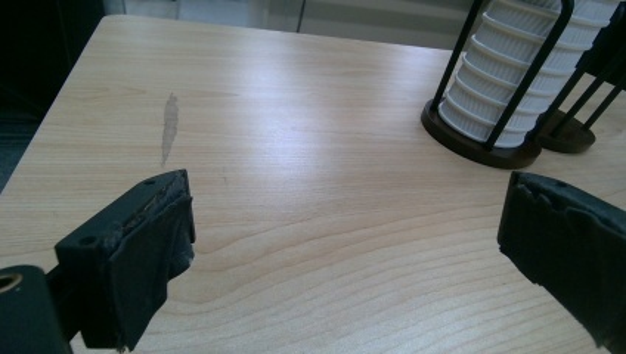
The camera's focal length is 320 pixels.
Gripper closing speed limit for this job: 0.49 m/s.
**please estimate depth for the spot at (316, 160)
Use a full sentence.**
The spot at (316, 160) has a depth from the camera of 0.224 m.

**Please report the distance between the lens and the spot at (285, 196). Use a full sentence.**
From the viewpoint of this photo, the spot at (285, 196) is 0.190 m away.

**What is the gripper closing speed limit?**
0.49 m/s

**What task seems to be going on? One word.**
Grasping

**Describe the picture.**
Two black gripper fingers are open above a light wood-grain table, with stacks of white ribbed cups in dark holders at the upper right.

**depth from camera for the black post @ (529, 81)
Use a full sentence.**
The scene depth at the black post @ (529, 81) is 0.221 m.

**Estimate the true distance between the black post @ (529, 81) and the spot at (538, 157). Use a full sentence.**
A string stretched from the black post @ (529, 81) to the spot at (538, 157) would measure 0.083 m.

